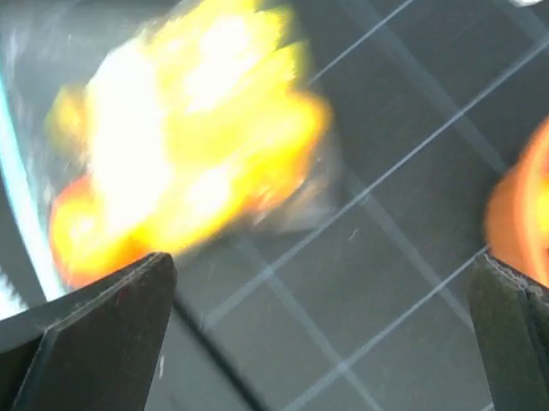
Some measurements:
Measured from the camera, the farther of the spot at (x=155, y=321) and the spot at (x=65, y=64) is the spot at (x=65, y=64).
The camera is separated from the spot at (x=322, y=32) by 47 cm.
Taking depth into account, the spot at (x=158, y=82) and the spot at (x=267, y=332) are 23 cm apart.
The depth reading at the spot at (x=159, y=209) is 40 cm.
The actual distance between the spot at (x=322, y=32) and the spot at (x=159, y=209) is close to 22 cm.
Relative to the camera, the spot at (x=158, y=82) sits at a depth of 42 cm.
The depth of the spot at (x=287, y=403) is 45 cm.
